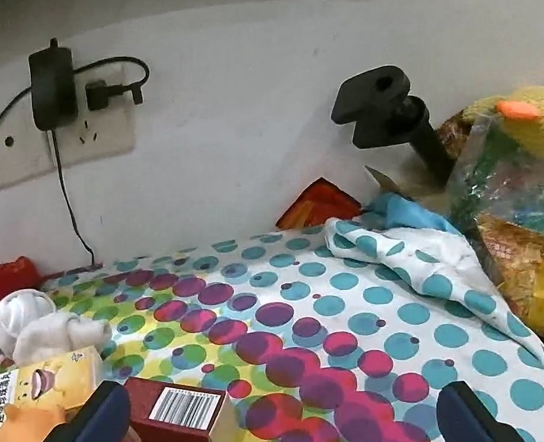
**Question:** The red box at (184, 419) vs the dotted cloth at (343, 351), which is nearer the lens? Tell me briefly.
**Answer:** Going with the red box.

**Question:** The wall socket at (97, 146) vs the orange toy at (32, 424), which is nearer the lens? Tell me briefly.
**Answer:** Going with the orange toy.

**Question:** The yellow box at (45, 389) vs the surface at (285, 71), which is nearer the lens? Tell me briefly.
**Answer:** Going with the yellow box at (45, 389).

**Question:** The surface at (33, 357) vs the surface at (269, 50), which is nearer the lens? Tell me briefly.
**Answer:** Going with the surface at (33, 357).

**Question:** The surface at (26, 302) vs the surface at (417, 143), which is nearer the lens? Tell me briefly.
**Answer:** Going with the surface at (26, 302).

